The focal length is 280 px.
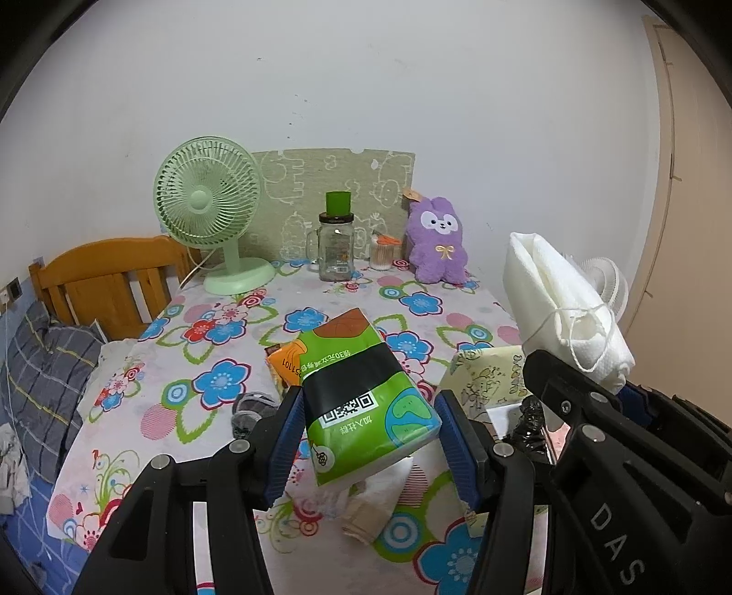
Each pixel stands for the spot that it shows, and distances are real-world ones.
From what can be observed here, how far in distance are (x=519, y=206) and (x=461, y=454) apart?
0.795 metres

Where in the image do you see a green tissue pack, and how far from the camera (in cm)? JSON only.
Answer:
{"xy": [361, 393], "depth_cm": 10.7}

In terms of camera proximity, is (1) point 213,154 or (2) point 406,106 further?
(2) point 406,106

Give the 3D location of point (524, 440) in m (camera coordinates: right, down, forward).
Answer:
(0.157, 0.121, 0.235)

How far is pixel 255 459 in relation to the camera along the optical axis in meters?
0.070

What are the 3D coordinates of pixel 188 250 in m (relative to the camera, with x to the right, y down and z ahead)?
(-0.458, -0.178, 0.593)

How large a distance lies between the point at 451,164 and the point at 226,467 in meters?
0.728

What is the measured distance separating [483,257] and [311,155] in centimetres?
53.5

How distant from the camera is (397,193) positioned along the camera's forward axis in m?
0.635

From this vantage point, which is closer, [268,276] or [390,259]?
[268,276]

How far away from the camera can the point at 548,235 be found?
2.355ft

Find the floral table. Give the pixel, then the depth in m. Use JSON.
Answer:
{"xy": [214, 347], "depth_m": 0.386}

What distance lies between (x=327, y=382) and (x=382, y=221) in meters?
0.625

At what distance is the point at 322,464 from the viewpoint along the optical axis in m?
0.090

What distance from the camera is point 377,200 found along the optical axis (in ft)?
2.099

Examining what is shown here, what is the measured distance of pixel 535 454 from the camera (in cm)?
21.6

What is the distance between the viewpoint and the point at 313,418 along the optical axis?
0.328 ft

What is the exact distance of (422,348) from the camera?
40.9cm

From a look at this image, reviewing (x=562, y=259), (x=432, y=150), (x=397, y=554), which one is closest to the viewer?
(x=562, y=259)
